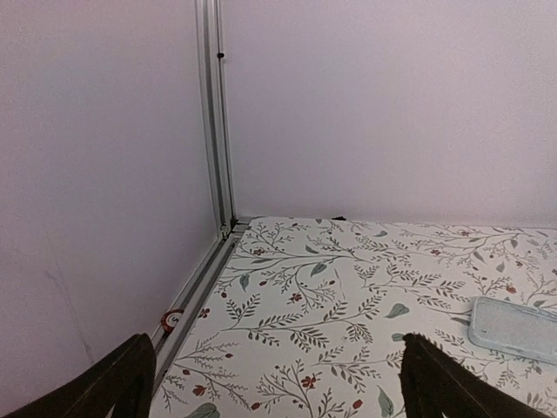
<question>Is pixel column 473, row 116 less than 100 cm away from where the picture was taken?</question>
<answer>yes</answer>
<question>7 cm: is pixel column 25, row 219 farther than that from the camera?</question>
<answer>yes</answer>
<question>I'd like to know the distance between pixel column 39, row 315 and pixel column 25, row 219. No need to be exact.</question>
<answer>approx. 8 cm</answer>
